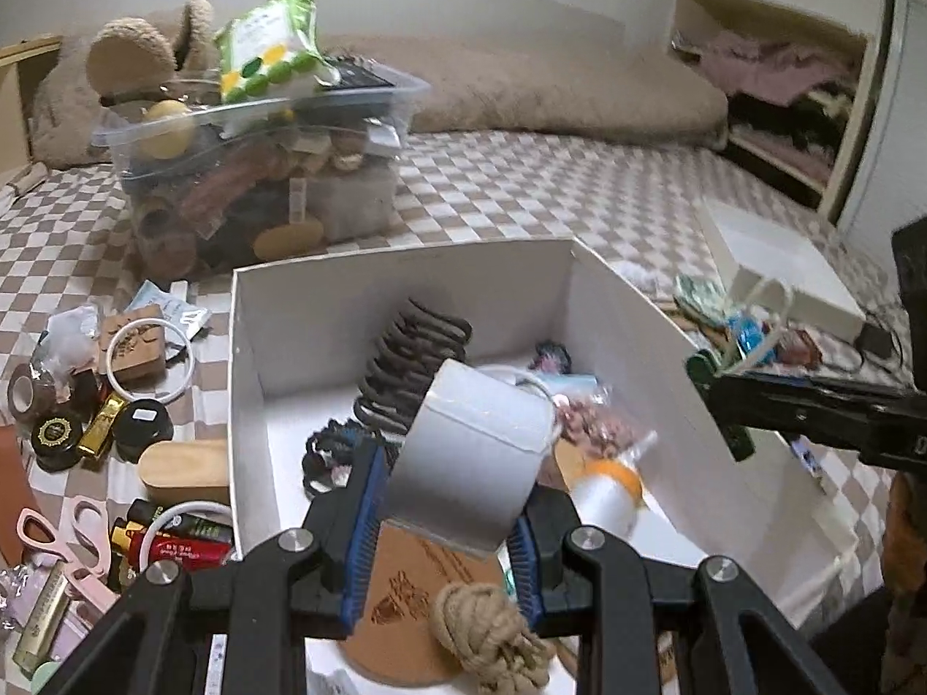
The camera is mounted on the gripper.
- Is the breadth of the white tape roll smaller than 0.5 in? Answer yes or no.
- No
- Given the white tape roll and the cluttered white box, return the one farther from the camera.
- The cluttered white box.
- How far apart are the white tape roll seen at column 471, row 461 and the cork coaster seen at column 420, row 600 in real space, point to point?
- 6.4 in or so.
